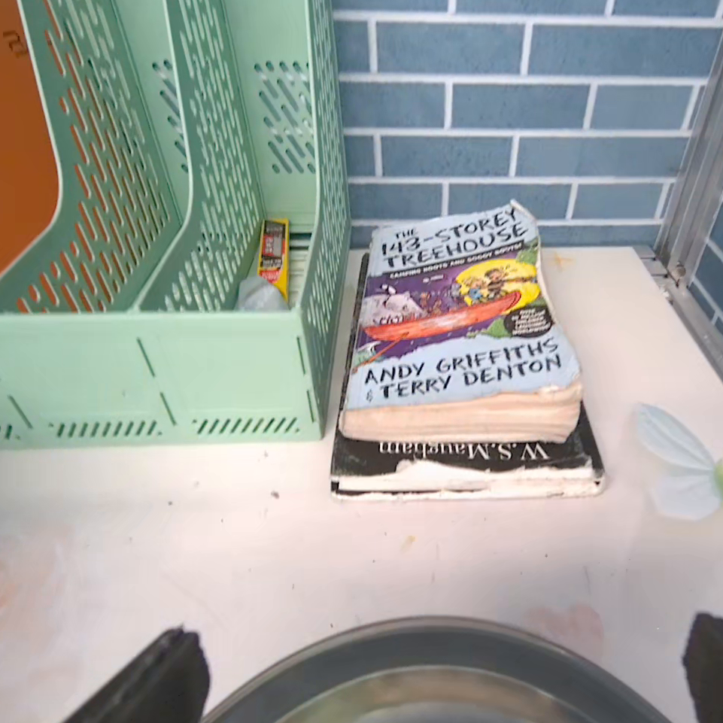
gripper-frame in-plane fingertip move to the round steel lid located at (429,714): 0.2 cm to the left, 12.7 cm down
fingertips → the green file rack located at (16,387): 30.7 cm
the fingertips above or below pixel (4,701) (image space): above
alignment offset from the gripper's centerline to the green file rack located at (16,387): 23.8 cm to the left, 5.6 cm down
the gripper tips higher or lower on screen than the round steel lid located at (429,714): higher
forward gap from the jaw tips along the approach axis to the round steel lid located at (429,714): 6.1 cm
